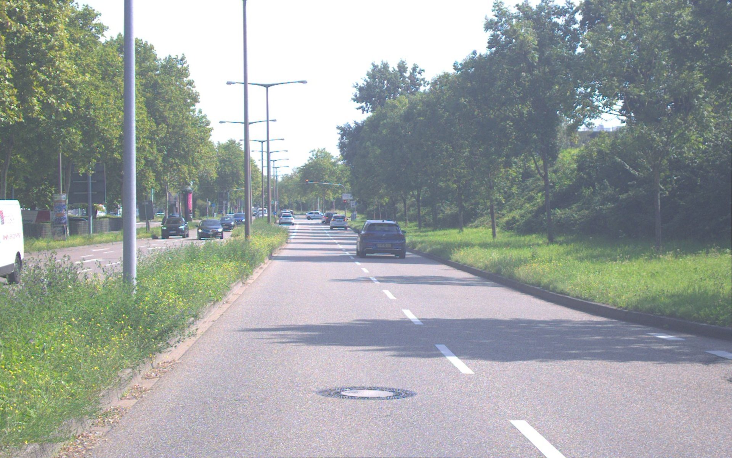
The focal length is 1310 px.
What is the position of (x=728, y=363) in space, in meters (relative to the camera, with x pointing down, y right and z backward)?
(1.54, 4.06, -14.54)

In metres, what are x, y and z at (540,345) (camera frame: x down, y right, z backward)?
(1.48, 2.17, -16.04)

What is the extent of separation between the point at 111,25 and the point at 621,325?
154ft

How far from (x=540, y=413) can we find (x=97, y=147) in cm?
6725

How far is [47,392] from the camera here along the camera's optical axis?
9029 mm

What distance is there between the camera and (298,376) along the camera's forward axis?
41.4 feet

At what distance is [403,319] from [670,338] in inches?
170

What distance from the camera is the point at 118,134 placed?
62.8 m

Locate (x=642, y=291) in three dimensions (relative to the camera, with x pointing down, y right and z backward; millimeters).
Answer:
(1125, 4749, -22257)

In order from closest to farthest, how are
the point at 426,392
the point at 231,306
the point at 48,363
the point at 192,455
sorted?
the point at 192,455
the point at 48,363
the point at 426,392
the point at 231,306

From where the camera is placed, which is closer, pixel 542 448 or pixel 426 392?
pixel 542 448

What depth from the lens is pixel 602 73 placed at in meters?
32.9

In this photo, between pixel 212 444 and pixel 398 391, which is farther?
pixel 398 391

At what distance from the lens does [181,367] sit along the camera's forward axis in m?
13.0

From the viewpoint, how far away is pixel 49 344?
10.8 m

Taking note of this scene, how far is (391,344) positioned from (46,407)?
7650 mm

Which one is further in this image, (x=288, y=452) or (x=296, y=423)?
(x=296, y=423)

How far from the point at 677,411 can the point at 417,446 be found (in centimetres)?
281

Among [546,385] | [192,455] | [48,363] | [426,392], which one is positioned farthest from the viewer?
[546,385]

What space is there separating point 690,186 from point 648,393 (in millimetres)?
30101

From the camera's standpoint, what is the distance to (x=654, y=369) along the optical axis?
1360 cm

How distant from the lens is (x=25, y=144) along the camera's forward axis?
6326cm

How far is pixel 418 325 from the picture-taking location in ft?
61.5
